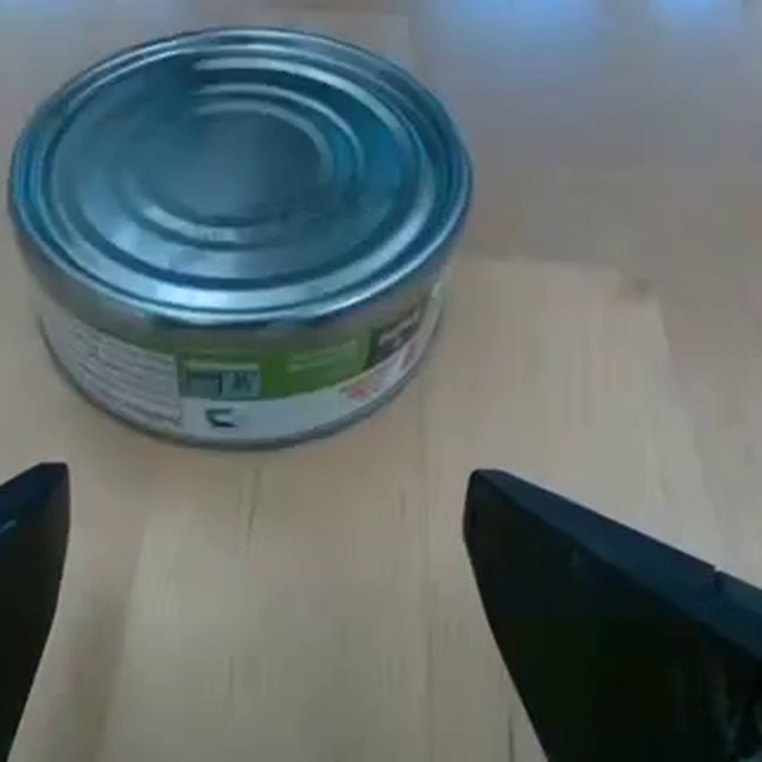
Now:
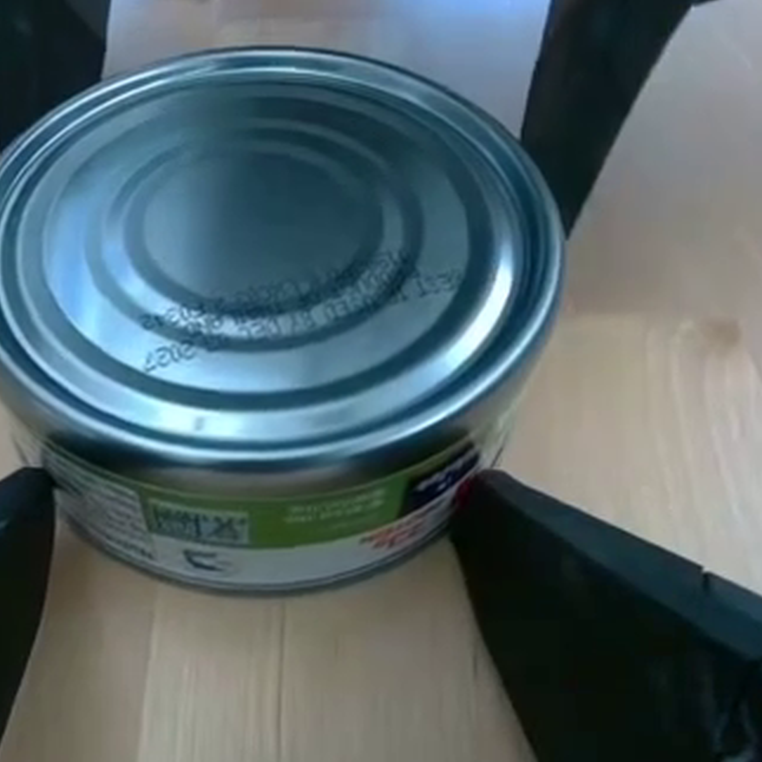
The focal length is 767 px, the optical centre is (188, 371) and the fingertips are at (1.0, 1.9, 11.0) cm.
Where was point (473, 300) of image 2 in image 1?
[406, 212]
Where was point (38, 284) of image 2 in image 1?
[72, 202]
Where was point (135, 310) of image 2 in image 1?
[151, 224]
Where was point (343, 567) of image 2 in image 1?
[323, 417]
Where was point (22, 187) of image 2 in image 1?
[59, 127]
